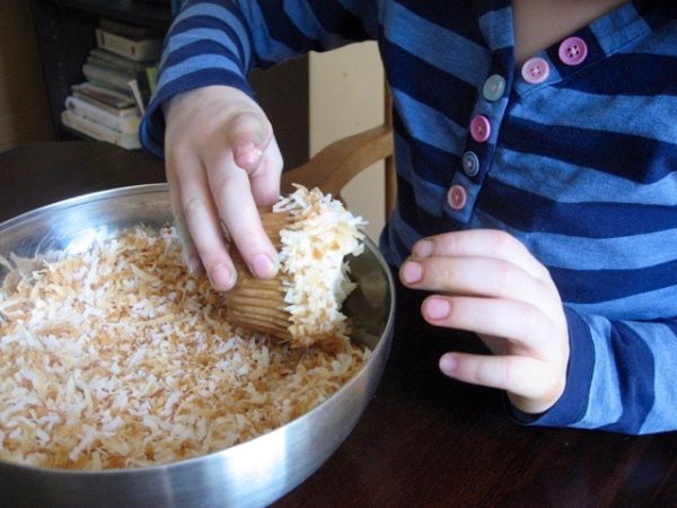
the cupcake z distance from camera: 472 mm.
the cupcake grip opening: 70 mm.
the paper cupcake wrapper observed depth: 475 mm.
